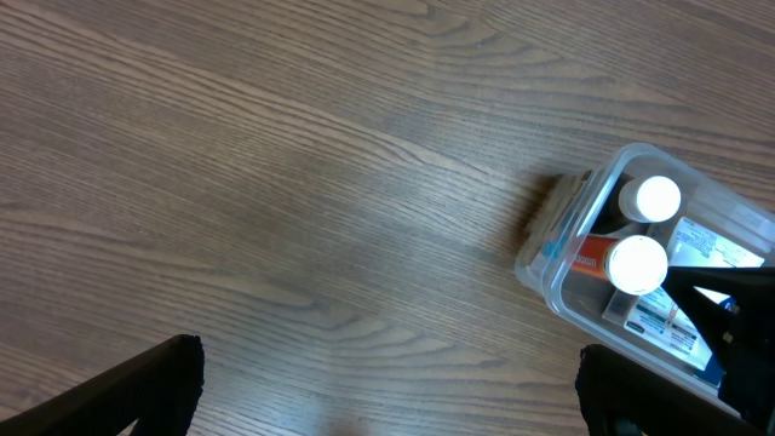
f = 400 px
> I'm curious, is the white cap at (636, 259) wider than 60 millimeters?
no
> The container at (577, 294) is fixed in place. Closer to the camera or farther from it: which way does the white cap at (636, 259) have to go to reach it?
farther
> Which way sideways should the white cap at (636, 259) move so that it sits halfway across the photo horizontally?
left
